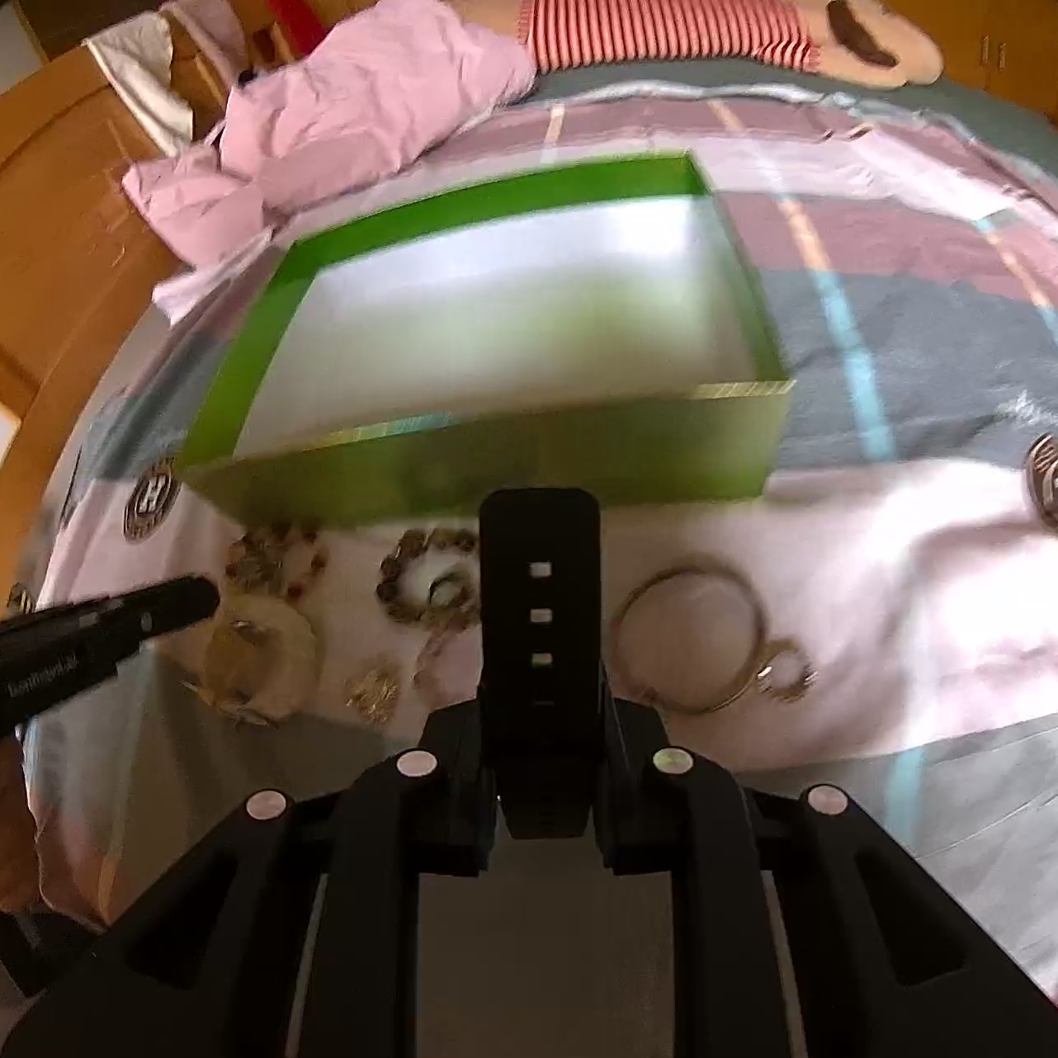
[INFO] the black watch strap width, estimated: 2.0 centimeters.
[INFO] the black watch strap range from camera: 8.6 centimeters.
